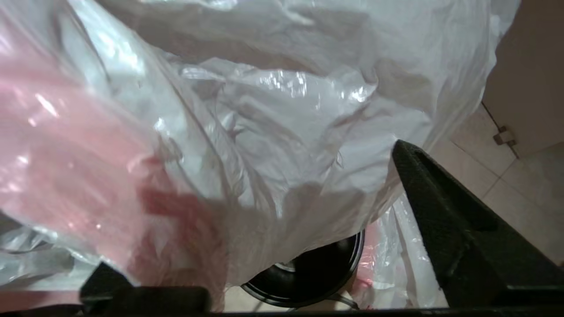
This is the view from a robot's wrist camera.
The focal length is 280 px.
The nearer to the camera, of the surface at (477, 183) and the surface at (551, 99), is the surface at (551, 99).
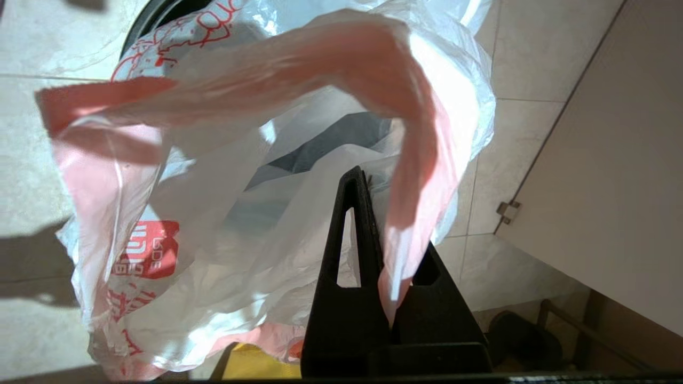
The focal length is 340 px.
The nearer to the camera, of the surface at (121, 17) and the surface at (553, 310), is the surface at (121, 17).
